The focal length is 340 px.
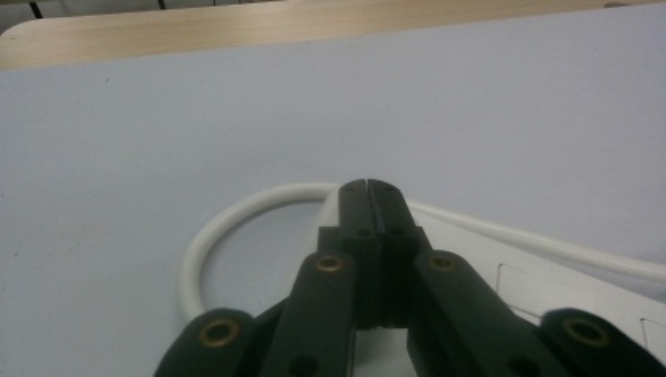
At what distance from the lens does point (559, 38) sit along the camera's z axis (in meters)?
0.260

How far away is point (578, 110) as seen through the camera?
209 mm

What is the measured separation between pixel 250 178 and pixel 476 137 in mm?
123

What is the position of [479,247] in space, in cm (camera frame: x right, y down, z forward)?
(4.2, 1.7, 9.7)

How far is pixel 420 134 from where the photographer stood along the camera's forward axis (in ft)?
0.604

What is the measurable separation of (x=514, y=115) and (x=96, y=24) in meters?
0.302

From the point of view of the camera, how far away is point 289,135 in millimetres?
175

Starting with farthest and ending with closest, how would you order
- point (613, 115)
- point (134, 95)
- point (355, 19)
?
1. point (355, 19)
2. point (613, 115)
3. point (134, 95)

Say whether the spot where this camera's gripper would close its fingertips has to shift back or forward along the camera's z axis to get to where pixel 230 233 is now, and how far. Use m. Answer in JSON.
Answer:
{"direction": "forward", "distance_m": 0.024}

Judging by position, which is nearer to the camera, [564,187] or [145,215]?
[145,215]

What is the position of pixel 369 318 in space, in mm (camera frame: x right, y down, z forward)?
(8, 29, 77)

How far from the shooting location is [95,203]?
0.142 m

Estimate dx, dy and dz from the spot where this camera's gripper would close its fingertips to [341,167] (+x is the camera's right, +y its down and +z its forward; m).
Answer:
(-0.006, -0.018, 0.052)

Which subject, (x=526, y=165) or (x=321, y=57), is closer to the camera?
(x=526, y=165)

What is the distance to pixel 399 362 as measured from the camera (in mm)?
82

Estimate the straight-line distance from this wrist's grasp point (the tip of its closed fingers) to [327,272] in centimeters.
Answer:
5.0

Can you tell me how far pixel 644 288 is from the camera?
135 mm

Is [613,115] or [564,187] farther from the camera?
[613,115]

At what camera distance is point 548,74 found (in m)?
0.230

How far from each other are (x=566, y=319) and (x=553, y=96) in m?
0.204

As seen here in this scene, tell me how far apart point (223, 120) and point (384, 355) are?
141mm

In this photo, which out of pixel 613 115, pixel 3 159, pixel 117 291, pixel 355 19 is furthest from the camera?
pixel 355 19

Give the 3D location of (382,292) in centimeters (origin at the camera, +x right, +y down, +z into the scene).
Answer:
(1.1, 2.4, 7.9)

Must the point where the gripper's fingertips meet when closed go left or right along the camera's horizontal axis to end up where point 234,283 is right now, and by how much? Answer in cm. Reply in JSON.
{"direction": "left", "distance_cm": 4.6}

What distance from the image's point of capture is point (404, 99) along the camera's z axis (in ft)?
0.657

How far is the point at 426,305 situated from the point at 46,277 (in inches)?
5.35

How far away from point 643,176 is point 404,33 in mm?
168
